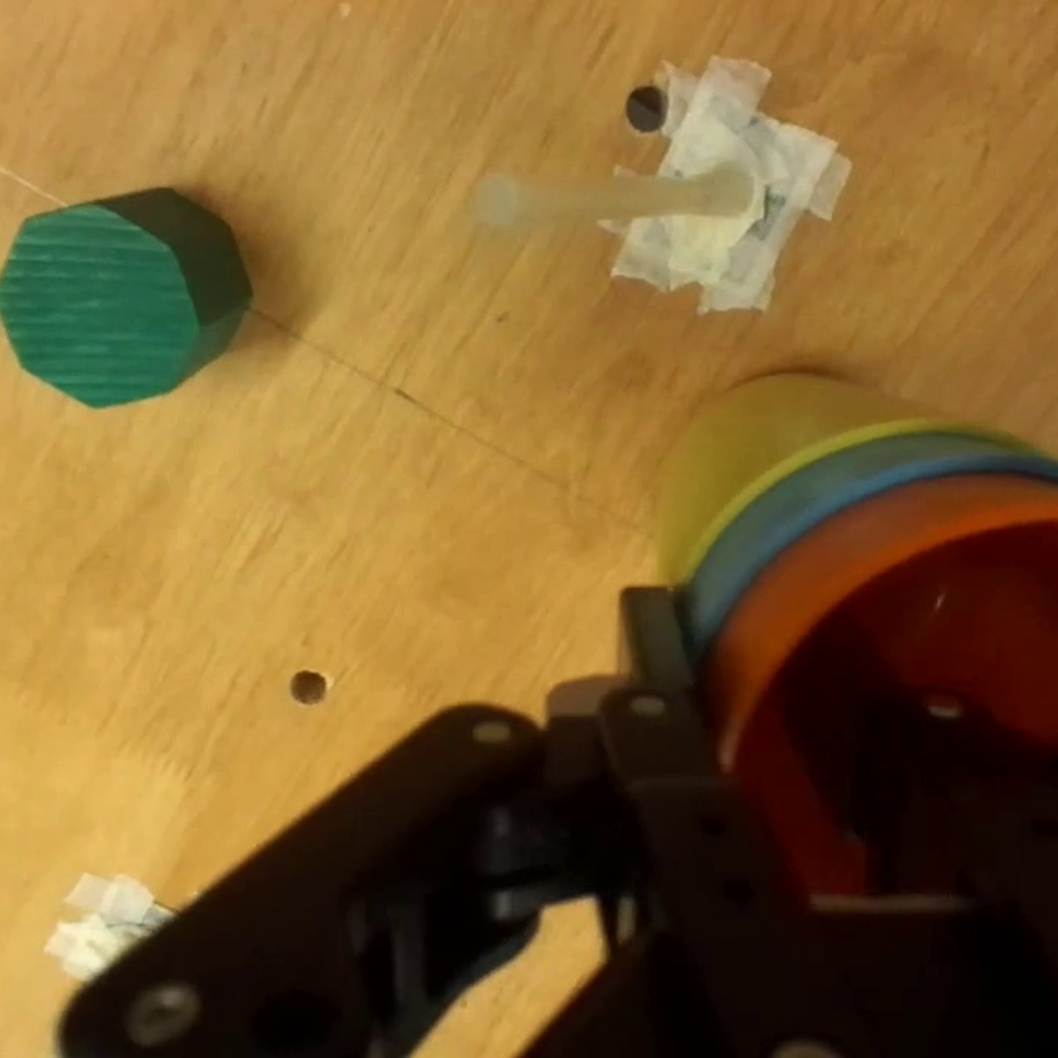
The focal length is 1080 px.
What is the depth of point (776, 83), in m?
0.22
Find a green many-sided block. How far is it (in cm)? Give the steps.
Position in the image: (124, 288)
Endpoints: (5, 326), (244, 271)
Size in the image = sqrt((244 - 5)**2 + (326 - 271)**2) = 245 px
Actual size ~ 4.8 cm
Depth = focal length * actual size / size in the image = 1080 * 4.8 / 245 = 21.2 cm
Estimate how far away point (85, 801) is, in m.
0.29
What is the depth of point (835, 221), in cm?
23.0
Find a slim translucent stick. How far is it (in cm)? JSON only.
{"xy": [679, 196], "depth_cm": 19.7}
